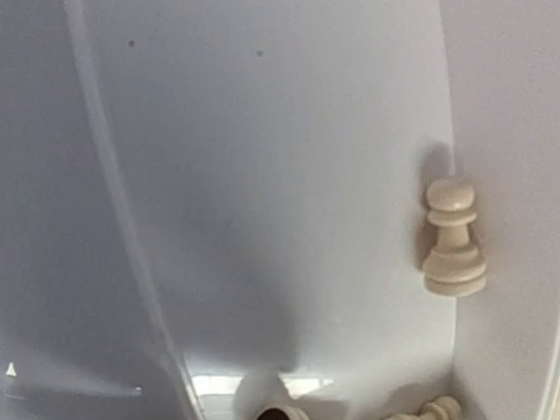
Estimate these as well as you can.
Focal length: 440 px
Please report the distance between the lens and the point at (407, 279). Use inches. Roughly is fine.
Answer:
4
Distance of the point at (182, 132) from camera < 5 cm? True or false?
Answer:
False
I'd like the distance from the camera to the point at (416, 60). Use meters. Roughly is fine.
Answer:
0.09
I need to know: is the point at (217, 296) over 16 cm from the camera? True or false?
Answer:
False
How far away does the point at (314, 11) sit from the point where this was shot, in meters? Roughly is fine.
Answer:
0.08
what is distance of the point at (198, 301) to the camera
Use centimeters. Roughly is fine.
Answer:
9
